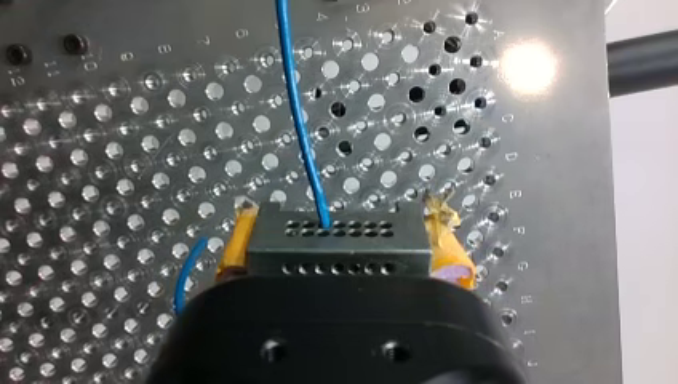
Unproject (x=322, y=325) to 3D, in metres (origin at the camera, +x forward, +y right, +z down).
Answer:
(0.077, -0.002, 0.020)

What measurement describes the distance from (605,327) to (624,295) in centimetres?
4.0

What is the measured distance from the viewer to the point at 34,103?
0.827 ft

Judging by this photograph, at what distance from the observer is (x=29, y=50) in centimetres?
24.5

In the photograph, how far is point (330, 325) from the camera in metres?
0.08

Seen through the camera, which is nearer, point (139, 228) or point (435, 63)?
point (435, 63)

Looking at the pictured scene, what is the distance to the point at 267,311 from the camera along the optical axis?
8.0 cm

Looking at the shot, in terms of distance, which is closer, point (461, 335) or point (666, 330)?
point (461, 335)

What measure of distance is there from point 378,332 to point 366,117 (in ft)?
0.60

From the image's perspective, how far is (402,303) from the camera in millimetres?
81

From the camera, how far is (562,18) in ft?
0.76

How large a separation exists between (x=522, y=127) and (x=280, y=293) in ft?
0.65

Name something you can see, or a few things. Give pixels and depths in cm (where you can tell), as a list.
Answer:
- black connector (333,242): 11.2 cm
- blue cable (299,112)

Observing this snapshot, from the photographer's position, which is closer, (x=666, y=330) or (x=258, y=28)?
(x=258, y=28)

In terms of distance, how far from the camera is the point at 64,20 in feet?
0.79

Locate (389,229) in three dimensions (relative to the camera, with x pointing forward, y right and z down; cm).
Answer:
(11.7, 1.3, 0.8)

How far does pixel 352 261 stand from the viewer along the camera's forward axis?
0.359ft

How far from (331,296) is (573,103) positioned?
20.7 centimetres
